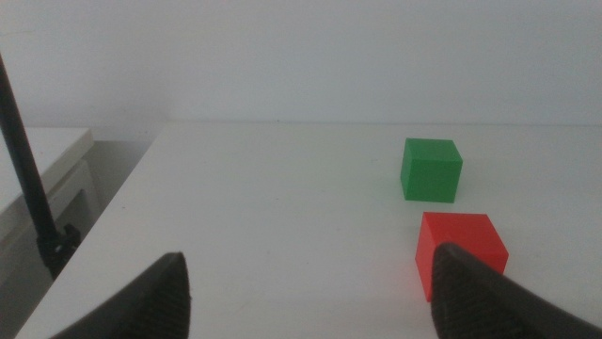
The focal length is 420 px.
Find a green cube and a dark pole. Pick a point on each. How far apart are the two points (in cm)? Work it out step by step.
Green cube: at (432, 169), depth ~ 44.3 cm
Dark pole: at (27, 169), depth ~ 42.5 cm
Gap in the image plane ~ 40.8 cm
Depth gap = 44.3 - 42.5 = 1.8 cm
Total distance = sqrt(gap in the image plane**2 + depth gap**2) = sqrt(40.8**2 + 1.8**2) = 40.8 cm
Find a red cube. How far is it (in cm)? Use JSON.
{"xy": [465, 229], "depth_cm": 32.4}
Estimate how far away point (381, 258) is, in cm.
38.2
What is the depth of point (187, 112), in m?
0.634
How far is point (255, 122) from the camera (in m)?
0.653
